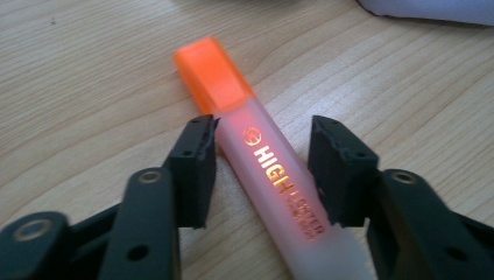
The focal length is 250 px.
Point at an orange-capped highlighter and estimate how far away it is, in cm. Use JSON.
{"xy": [322, 251], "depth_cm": 8.5}
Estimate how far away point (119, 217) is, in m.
0.059
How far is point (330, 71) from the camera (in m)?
0.130
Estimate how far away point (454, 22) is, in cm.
14.6
